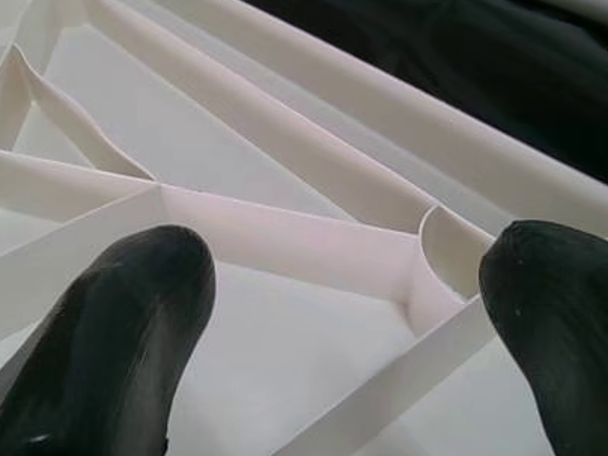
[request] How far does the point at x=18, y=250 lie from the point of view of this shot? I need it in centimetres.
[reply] Roughly 20.1 centimetres.
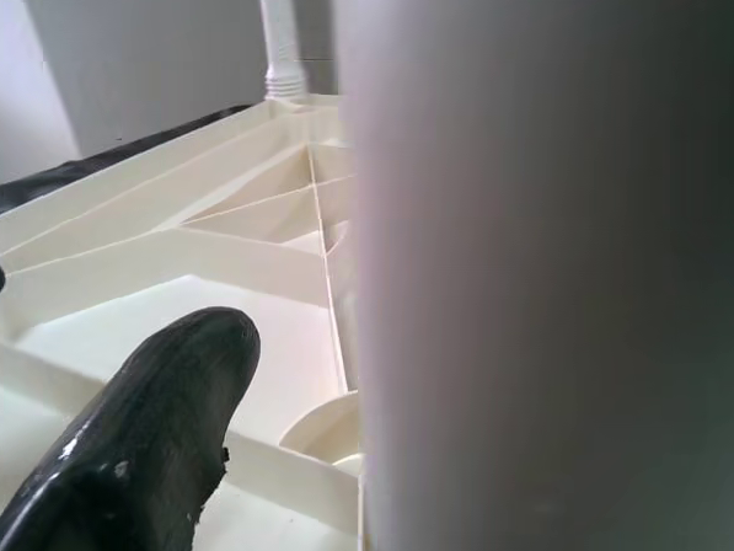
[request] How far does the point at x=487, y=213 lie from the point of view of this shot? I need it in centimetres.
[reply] Roughly 6.7 centimetres.
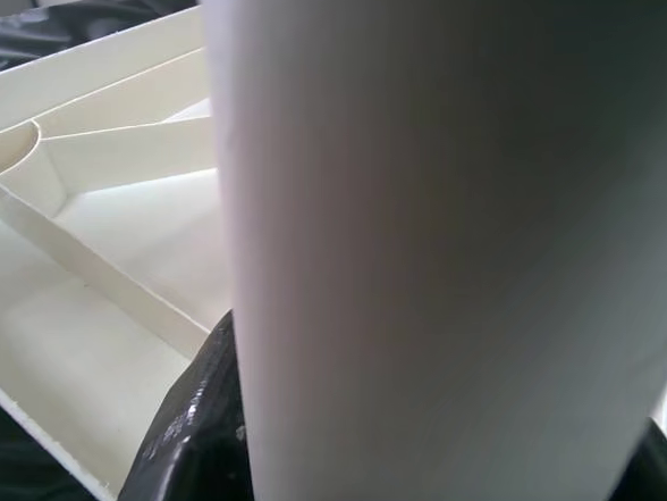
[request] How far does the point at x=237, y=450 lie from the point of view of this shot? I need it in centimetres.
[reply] Roughly 6.1 centimetres.
